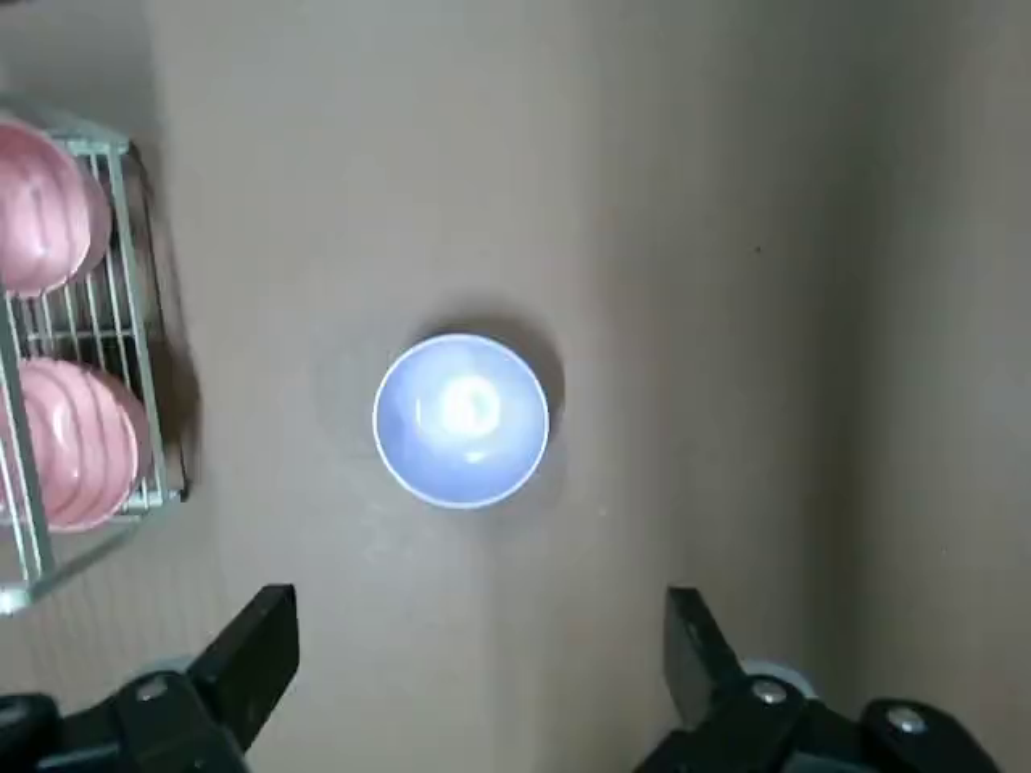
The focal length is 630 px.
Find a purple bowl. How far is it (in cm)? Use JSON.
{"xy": [461, 419], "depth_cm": 52.3}
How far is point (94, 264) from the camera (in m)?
0.466
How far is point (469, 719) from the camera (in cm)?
58.2
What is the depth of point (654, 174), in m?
0.496
